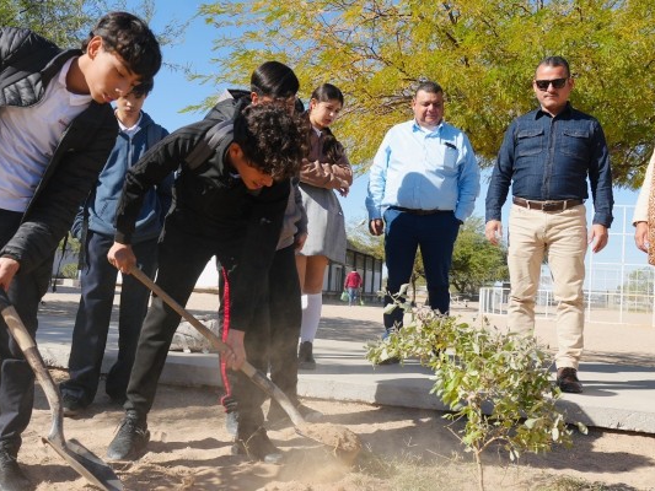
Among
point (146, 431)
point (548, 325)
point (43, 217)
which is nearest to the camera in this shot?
point (43, 217)

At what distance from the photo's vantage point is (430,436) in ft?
12.5

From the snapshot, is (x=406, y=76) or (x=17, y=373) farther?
(x=406, y=76)

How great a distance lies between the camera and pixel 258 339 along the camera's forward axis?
349 centimetres

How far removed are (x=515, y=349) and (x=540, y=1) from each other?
16.6 ft

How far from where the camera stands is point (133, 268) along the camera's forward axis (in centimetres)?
323

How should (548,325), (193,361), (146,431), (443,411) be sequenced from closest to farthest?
1. (146,431)
2. (443,411)
3. (193,361)
4. (548,325)

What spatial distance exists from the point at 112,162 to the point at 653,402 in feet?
11.3

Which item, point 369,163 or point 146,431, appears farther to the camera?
point 369,163

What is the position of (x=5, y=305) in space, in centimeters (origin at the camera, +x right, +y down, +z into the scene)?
(-117, 22, 249)

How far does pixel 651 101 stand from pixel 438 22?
2.05 meters

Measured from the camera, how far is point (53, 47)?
2.84 m

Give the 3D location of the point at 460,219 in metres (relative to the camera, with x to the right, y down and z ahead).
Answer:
(0.94, -0.19, 4.97)

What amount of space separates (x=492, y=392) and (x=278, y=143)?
4.22 feet

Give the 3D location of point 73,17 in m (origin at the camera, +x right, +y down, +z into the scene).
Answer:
(-4.03, -3.61, 10.93)

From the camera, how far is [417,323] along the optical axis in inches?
116

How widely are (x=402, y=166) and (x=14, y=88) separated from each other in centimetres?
294

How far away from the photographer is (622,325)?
17.2 metres

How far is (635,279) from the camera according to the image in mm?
16143

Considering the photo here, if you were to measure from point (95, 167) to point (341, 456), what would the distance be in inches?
63.2

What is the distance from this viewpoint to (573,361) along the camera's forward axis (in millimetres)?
4332

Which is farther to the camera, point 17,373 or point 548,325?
point 548,325

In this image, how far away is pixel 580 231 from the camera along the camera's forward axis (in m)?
4.44
